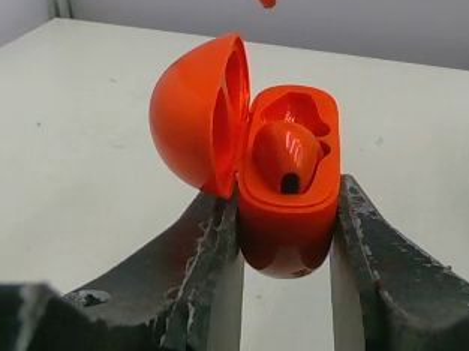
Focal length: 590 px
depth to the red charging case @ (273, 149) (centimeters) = 11.5
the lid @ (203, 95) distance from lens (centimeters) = 11.2
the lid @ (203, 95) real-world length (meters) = 0.031
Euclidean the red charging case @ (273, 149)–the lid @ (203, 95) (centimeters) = 1.7
